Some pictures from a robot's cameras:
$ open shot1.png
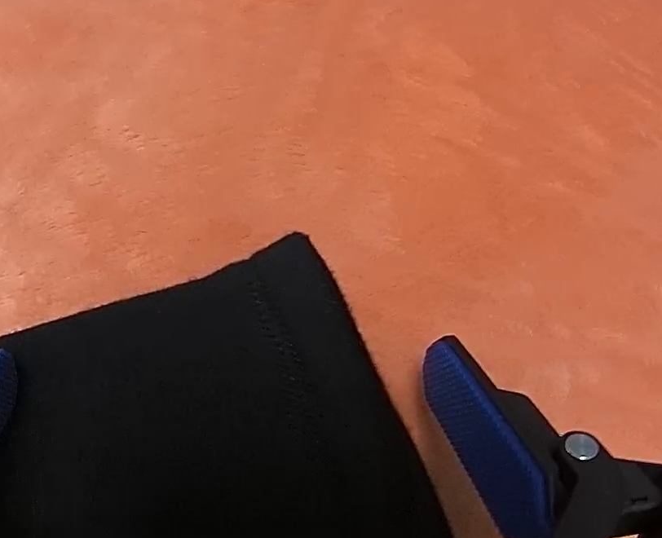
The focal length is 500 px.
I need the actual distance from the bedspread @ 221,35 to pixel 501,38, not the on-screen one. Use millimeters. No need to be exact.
130
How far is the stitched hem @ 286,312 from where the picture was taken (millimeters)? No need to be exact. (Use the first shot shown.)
125
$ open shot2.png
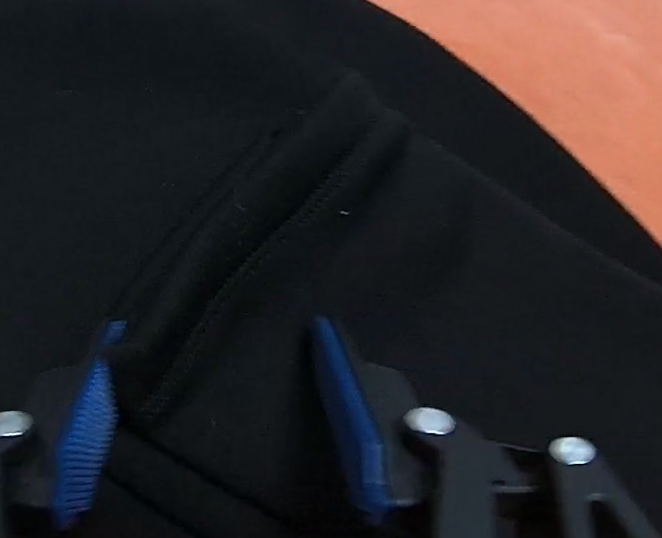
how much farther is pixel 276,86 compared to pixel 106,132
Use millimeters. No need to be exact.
22
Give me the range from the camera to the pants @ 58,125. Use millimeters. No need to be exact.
135
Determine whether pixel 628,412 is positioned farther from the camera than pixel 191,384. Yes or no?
yes
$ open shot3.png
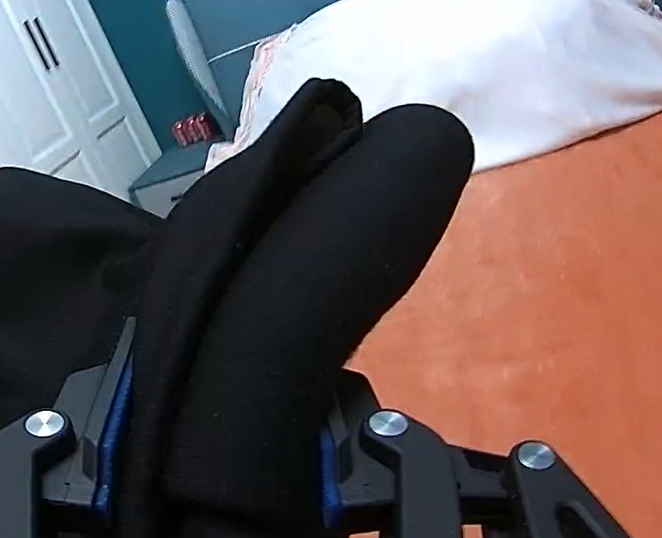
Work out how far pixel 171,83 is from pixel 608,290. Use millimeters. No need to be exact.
1972
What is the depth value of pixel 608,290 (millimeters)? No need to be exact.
633
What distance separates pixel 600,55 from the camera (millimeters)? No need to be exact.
951
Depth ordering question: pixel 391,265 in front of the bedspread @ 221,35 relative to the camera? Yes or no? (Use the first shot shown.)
yes
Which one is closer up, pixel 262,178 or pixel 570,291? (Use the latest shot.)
pixel 262,178
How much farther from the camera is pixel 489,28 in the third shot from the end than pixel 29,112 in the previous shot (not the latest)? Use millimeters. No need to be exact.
76
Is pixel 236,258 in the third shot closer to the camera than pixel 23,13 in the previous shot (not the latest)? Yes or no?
yes
